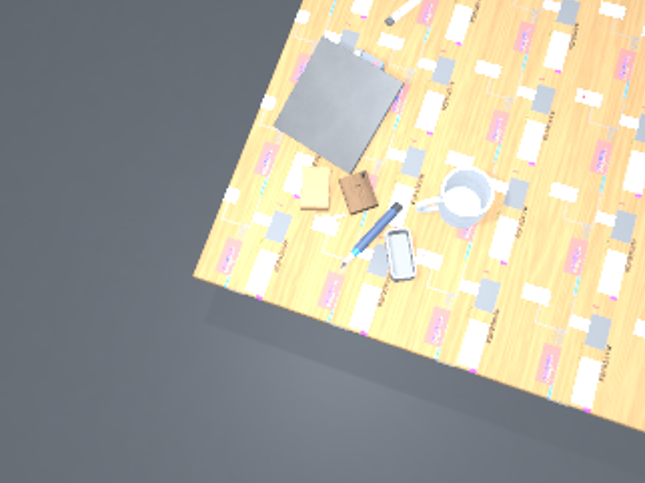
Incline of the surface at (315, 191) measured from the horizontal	0 deg
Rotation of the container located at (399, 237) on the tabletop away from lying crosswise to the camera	83 deg
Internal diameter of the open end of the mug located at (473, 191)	2.9 in
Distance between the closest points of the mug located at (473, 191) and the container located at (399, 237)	1.3 in
